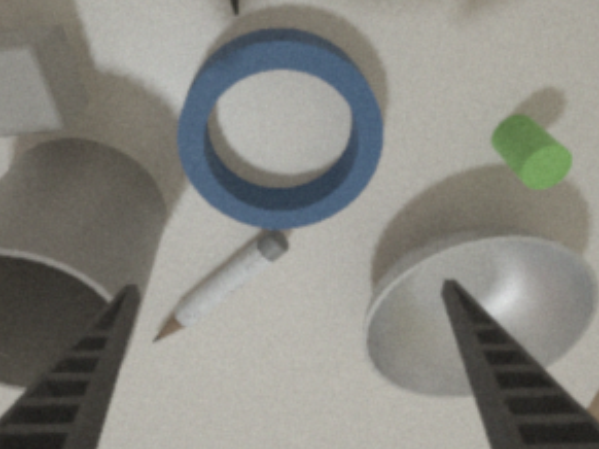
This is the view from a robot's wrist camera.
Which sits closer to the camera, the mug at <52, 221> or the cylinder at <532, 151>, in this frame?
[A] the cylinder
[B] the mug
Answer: [B] the mug
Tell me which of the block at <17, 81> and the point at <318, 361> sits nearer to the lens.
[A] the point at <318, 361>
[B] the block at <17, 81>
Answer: [B] the block at <17, 81>
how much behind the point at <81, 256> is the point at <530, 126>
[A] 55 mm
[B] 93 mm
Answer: [A] 55 mm
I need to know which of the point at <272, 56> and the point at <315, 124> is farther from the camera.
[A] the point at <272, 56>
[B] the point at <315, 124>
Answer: [B] the point at <315, 124>
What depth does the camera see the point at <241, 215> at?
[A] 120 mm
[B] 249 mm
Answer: [B] 249 mm
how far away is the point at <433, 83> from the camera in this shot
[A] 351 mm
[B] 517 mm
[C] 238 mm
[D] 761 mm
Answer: [C] 238 mm
